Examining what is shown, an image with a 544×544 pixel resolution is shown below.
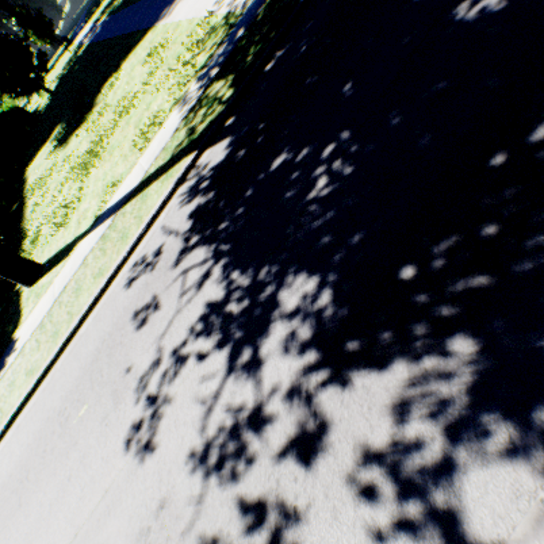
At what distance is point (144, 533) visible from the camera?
5.55 metres

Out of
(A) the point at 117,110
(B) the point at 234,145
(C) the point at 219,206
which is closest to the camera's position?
(C) the point at 219,206

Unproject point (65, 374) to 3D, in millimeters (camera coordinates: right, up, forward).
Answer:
(-4092, -1989, 9430)

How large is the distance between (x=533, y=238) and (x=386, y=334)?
1575 millimetres

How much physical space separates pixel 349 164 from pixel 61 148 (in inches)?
849

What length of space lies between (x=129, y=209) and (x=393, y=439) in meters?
8.96

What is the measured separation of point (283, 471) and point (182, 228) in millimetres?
5296

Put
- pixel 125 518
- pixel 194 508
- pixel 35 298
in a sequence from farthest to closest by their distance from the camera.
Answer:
pixel 35 298 > pixel 125 518 > pixel 194 508

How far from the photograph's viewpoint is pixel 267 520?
4.34 metres

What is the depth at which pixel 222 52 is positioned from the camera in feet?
37.0

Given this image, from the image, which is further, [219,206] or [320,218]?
[219,206]

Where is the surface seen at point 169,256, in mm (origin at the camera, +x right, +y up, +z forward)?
(-1869, 340, 8352)

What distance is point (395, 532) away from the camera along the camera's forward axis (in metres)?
3.41

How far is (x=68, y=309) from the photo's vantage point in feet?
35.2

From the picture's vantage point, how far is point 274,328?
5.37 metres

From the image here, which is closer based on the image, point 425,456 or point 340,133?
point 425,456

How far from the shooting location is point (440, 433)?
11.3 feet

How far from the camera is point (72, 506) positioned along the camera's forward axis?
698 centimetres

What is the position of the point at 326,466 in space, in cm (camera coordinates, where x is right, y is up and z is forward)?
(52, -174, 408)

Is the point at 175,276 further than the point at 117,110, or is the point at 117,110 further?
the point at 117,110

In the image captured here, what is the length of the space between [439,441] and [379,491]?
2.16ft

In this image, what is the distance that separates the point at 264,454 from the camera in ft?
15.4

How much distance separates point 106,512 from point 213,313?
289cm
